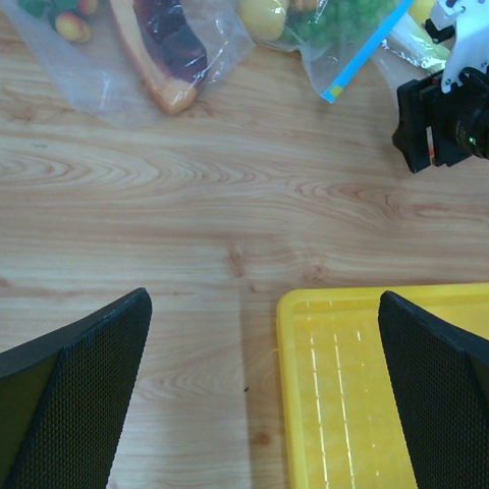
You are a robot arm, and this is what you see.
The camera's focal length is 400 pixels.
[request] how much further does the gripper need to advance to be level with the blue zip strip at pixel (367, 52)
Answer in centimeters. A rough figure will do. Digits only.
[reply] 39
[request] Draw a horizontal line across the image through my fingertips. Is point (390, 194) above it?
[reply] yes
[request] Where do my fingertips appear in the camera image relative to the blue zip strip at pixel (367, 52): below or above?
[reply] below
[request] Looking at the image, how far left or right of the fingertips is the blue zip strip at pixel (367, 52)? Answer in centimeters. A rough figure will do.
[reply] 11 right
